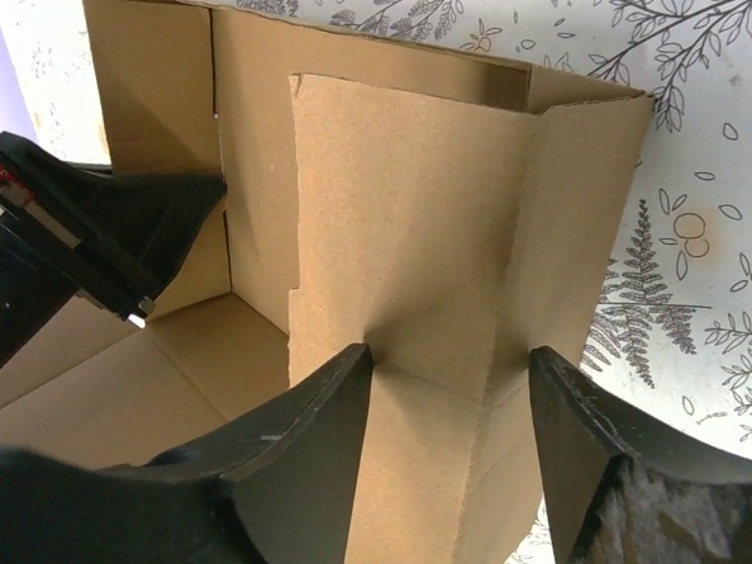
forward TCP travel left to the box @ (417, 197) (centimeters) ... 1.7
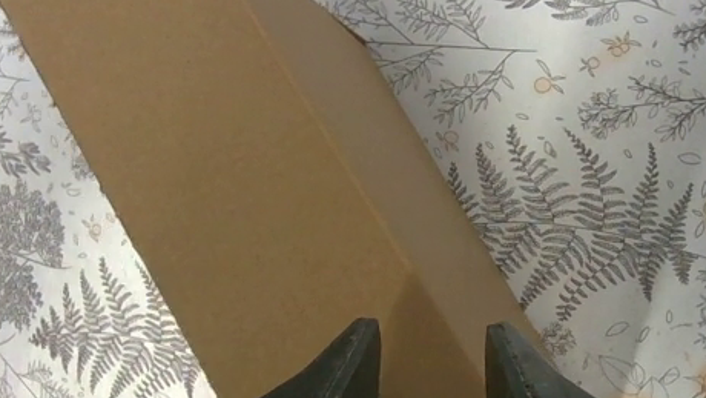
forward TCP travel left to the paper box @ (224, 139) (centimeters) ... 6.2
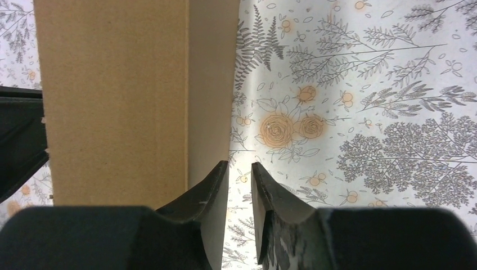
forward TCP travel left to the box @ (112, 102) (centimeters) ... 1.9
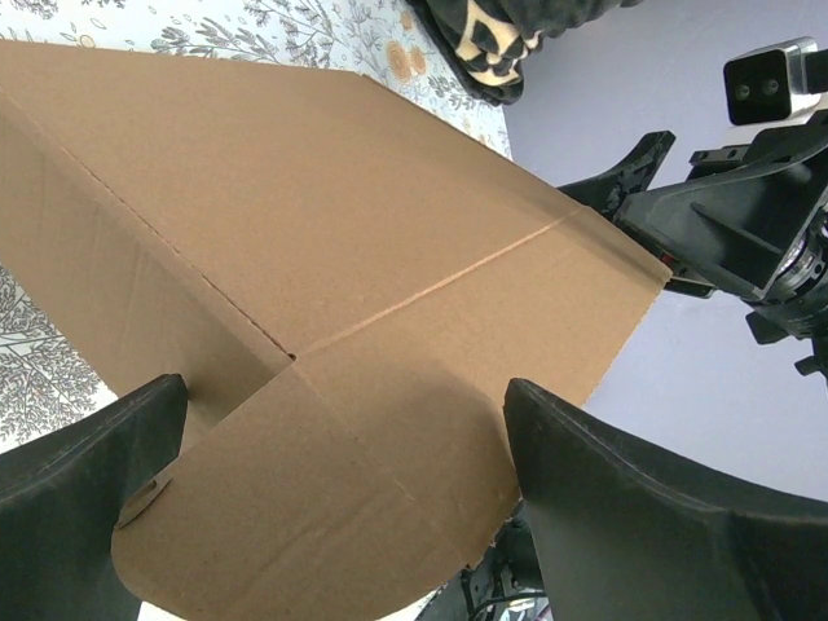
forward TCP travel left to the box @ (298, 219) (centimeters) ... 5.8
